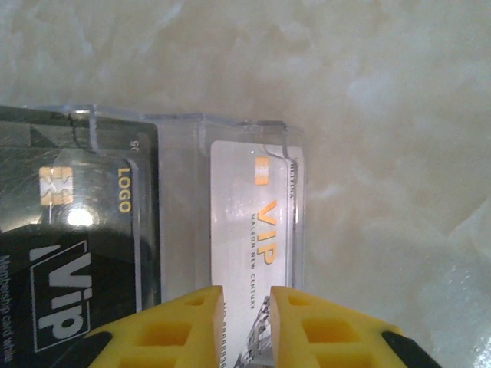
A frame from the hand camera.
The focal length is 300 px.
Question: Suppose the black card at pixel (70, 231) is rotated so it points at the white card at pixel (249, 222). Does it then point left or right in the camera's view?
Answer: right

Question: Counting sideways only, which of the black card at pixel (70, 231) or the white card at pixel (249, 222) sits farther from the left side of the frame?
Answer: the white card

